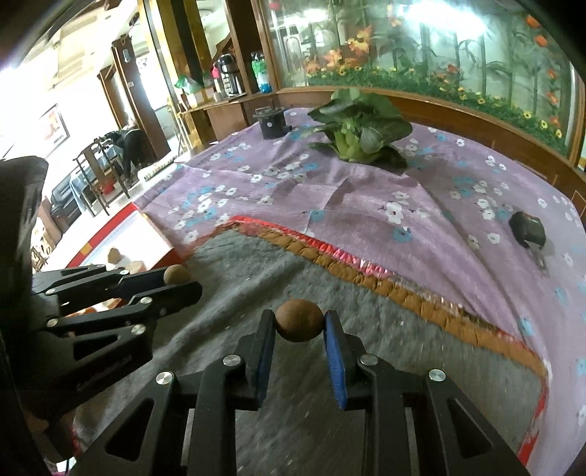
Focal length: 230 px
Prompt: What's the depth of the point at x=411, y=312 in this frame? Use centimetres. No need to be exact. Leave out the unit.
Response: 15

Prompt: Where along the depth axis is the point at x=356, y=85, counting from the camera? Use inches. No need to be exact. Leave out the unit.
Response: 36

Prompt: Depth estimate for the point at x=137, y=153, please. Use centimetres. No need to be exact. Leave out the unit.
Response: 270

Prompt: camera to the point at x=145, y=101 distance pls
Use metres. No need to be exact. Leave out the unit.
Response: 2.24

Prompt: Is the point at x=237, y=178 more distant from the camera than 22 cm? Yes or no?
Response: Yes.

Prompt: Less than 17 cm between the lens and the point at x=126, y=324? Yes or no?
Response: Yes.

